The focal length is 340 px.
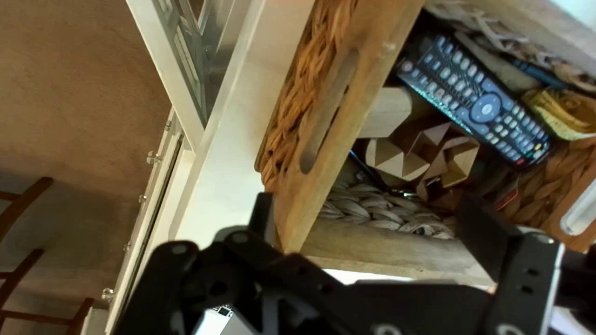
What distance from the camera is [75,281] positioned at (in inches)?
67.40

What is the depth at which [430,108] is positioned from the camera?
309mm

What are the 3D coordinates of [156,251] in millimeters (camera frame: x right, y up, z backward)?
(-45, -26, -107)

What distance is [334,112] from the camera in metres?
0.196

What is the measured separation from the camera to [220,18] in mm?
1110

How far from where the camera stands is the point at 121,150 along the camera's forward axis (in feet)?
4.684

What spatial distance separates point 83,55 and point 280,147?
129.5 centimetres

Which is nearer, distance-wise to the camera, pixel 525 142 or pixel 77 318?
pixel 525 142

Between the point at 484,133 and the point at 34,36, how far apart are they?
4.676 ft

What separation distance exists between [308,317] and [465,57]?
0.809 feet

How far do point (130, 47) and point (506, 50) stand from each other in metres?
1.298

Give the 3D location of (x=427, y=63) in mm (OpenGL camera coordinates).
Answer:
(94, 78, -253)

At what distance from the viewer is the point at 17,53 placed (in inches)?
46.03

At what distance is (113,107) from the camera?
1335 millimetres

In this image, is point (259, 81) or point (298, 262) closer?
point (298, 262)

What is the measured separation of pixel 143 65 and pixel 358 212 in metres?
1.252

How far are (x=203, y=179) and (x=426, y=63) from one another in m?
0.249

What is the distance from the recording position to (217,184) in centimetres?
38.1

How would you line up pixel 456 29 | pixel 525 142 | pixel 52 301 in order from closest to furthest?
1. pixel 456 29
2. pixel 525 142
3. pixel 52 301

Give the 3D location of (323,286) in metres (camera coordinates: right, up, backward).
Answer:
(0.006, -0.030, -0.086)

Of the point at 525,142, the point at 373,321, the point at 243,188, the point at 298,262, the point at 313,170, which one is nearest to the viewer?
the point at 373,321

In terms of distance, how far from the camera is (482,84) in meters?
0.271

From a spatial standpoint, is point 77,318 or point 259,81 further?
point 77,318
